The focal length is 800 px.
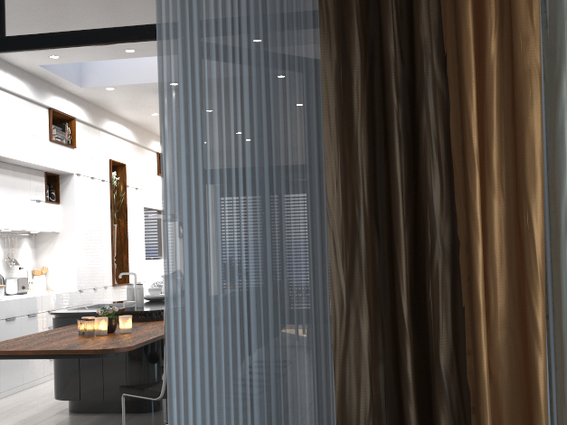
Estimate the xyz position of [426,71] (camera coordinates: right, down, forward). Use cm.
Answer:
(42, -41, 237)

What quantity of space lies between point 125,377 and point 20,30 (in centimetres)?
429

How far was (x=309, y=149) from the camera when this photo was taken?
8.11 feet

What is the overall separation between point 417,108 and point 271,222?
56 centimetres

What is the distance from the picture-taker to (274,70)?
251cm

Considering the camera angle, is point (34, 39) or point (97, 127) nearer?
point (34, 39)

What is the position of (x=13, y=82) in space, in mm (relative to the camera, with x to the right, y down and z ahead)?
(-2769, -1329, 8143)

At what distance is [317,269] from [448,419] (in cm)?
58

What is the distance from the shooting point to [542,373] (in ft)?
7.36

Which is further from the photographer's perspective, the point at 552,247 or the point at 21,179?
the point at 21,179

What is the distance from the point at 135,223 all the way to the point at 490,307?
10.1 meters

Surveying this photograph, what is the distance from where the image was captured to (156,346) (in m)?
6.70

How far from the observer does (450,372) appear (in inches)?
91.3

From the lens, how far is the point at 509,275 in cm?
233

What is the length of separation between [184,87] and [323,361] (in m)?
0.96

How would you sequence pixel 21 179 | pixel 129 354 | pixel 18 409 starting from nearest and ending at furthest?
pixel 129 354 → pixel 18 409 → pixel 21 179

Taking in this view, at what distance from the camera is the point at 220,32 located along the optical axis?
2.52m

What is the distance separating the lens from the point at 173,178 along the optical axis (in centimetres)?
255

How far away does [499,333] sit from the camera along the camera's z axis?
7.61 ft

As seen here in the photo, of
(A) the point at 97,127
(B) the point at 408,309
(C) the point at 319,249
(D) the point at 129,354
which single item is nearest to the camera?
(B) the point at 408,309

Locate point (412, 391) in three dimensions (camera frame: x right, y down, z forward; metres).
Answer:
(0.37, 0.51, 2.27)

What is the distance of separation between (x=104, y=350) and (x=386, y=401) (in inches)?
110
